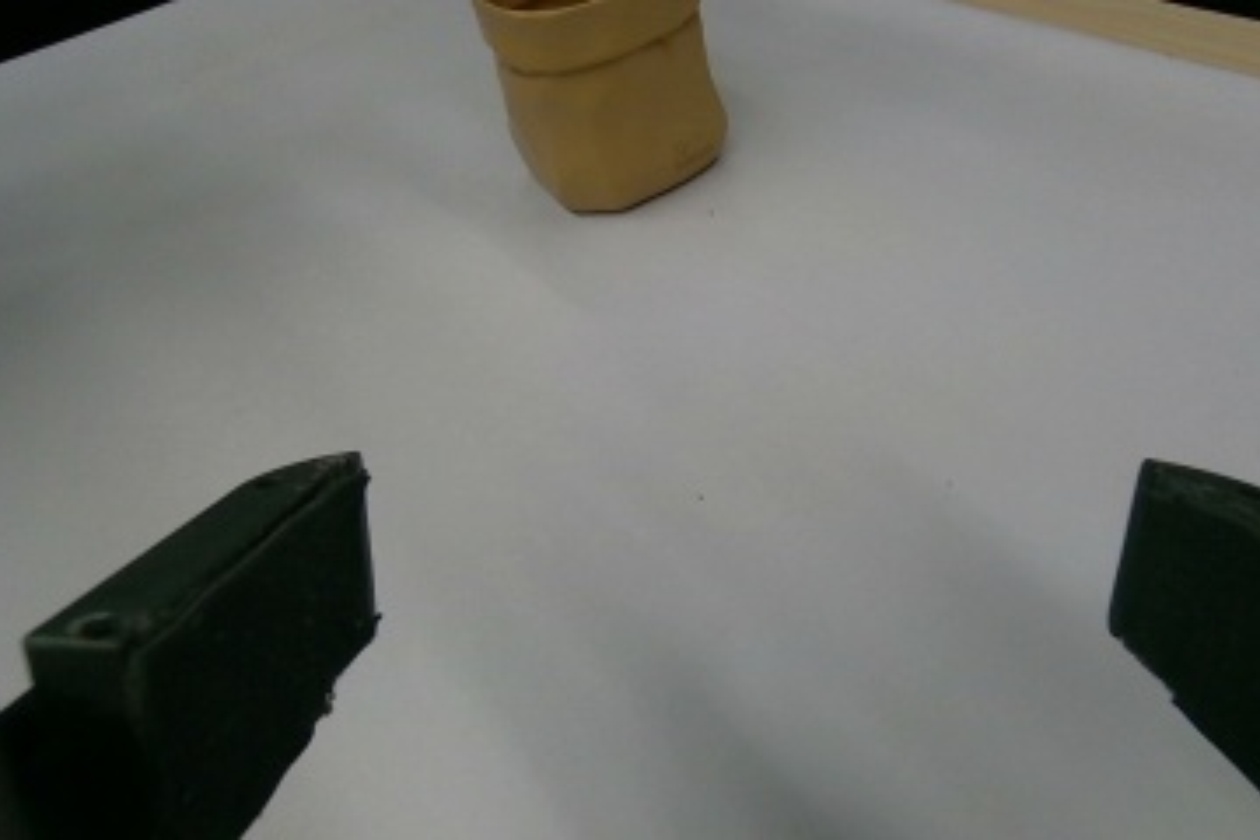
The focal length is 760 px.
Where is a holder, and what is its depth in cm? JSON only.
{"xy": [610, 110], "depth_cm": 26.2}
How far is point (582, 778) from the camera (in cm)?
16.7
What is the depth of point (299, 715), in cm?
7.4
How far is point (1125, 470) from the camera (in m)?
0.193
